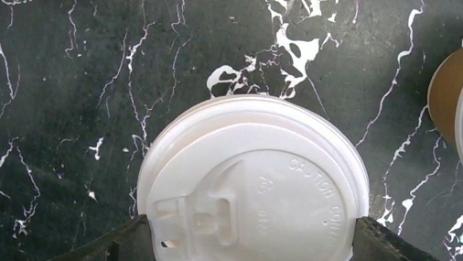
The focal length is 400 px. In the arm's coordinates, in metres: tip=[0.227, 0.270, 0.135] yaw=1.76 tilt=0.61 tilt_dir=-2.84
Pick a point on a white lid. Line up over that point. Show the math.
White lid: pixel (254, 183)
Where the gripper would land: (252, 224)
Offset right in the picture ~ 0.002 m
Offset up in the picture ~ 0.018 m
Picture right, in the arm's axes = (cos(yaw), sin(yaw)) = (cos(1.76), sin(1.76)) = (-0.188, 0.982)
Picture up, in the arm's axes = (-sin(yaw), cos(yaw)) = (-0.982, -0.188)
Move = offset right * picture right + offset up * picture up = 0.002 * (-0.188, 0.982) + 0.018 * (-0.982, -0.188) = (-0.018, -0.001) m
Target = tip + move = (0.227, 0.270) + (-0.018, -0.001) = (0.209, 0.269) m
Length of the move = sqrt((-0.018)**2 + (-0.001)**2) = 0.018 m
Lined up before the move (within 0.02 m)? 0.018 < 0.02, so yes
